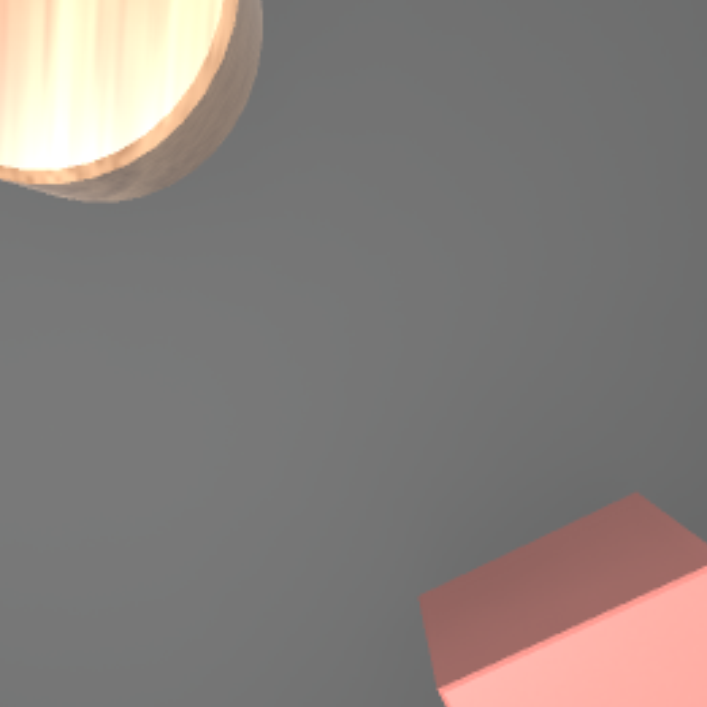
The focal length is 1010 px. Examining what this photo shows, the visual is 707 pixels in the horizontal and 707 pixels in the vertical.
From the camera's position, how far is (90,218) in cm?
13.5

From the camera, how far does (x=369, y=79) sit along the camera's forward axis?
0.134m

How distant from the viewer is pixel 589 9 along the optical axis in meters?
0.134

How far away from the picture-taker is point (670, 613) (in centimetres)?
10.4

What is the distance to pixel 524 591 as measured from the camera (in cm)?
12.1

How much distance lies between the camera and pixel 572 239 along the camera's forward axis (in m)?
0.136

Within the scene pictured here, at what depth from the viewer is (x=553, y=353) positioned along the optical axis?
0.137m

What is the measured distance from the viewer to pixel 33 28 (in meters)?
0.107

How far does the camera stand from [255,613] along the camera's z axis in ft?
0.456
